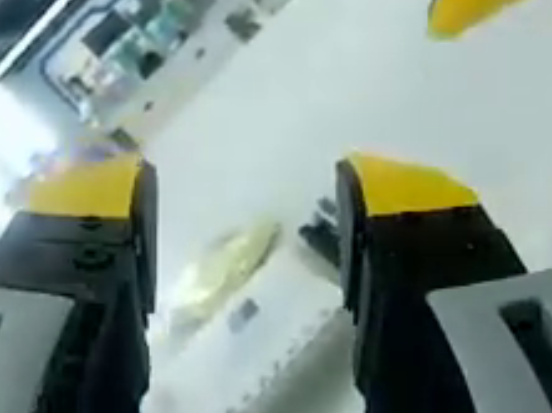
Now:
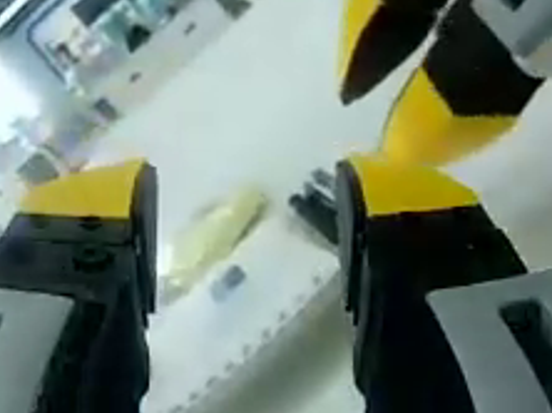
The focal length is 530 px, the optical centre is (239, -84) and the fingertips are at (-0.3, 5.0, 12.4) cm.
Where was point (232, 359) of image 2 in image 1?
[248, 390]
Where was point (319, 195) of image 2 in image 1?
[326, 223]
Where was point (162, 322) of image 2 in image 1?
[180, 350]
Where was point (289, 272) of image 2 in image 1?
[299, 303]
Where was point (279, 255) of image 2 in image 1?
[290, 286]
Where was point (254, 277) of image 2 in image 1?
[267, 308]
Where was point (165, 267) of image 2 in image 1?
[183, 291]
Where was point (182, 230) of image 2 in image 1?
[201, 256]
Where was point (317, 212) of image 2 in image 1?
[324, 240]
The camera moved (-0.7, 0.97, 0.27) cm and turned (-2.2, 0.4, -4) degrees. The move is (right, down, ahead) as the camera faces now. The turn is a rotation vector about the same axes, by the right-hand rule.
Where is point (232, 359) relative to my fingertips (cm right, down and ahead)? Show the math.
In image 1: (248, 390)
Lens distortion: too large to triangulate
Depth by eye ≈ 13.0 cm
Right of the camera ≈ -0.2 cm
Down from the camera ≈ 14.7 cm
From the fingertips = (right, down, depth) − fingertips = (-0.2, 14.7, 13.0) − (-0.3, 5.0, 12.4) = (0.1, 9.7, 0.6) cm
Between the fingers? no
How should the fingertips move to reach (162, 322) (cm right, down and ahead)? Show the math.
In image 1: (180, 350)
Lens distortion: too large to triangulate
Depth by eye ≈ 17.9 cm
Right of the camera ≈ -3.4 cm
Down from the camera ≈ 17.7 cm
From the fingertips = (right, down, depth) − fingertips = (-3.4, 17.7, 17.9) − (-0.3, 5.0, 12.4) = (-3.1, 12.7, 5.5) cm
Between the fingers? no
